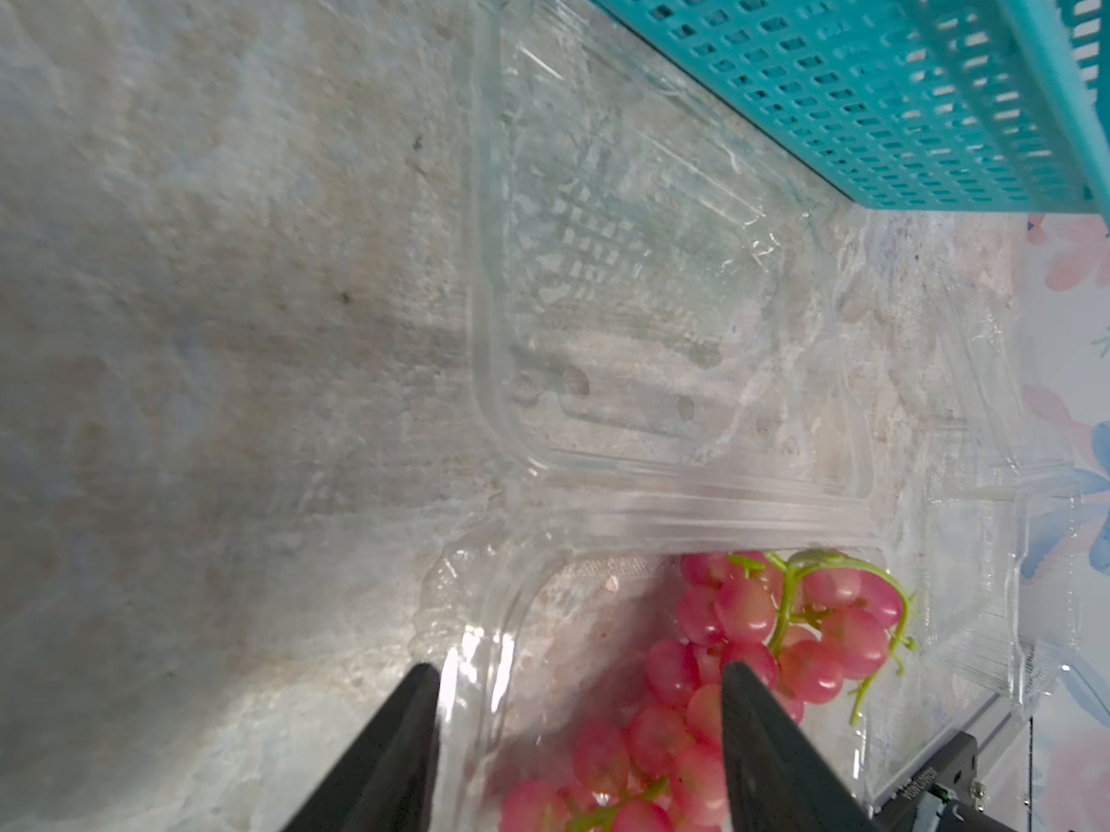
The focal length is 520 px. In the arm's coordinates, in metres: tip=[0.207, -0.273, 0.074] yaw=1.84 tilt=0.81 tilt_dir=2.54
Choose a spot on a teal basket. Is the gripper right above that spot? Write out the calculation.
Teal basket: at (928, 46)
Where the gripper would land: (445, 590)
Error right in the image ≈ 0.105 m
Error up in the image ≈ 0.140 m
Image right, in the arm's axes = (cos(yaw), sin(yaw)) = (cos(1.84), sin(1.84)) = (-0.266, 0.964)
Image up, in the arm's axes = (-sin(yaw), cos(yaw)) = (-0.964, -0.266)
Move = error right × image right + error up × image up = 0.105 × (-0.266, 0.964) + 0.140 × (-0.964, -0.266) = (-0.163, 0.064) m
Goal = tip + move = (0.207, -0.273) + (-0.163, 0.064) = (0.044, -0.209) m
Distance to move = √((-0.163)² + 0.064²) = 0.175 m
Lined up (within 0.02 m)? 0.175 ≥ 0.02, so no
